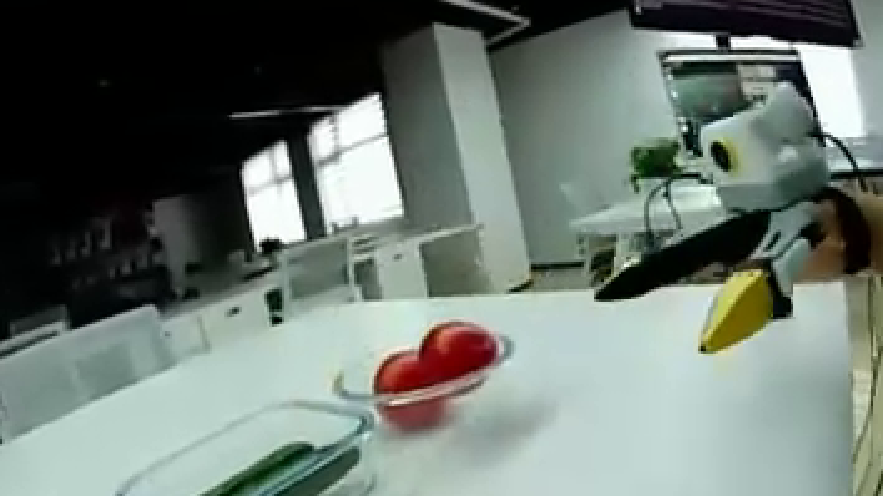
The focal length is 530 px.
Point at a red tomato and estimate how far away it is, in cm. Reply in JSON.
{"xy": [460, 347], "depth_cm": 44.6}
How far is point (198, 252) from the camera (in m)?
3.660
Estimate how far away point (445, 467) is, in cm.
40.6
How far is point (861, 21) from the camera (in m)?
2.902
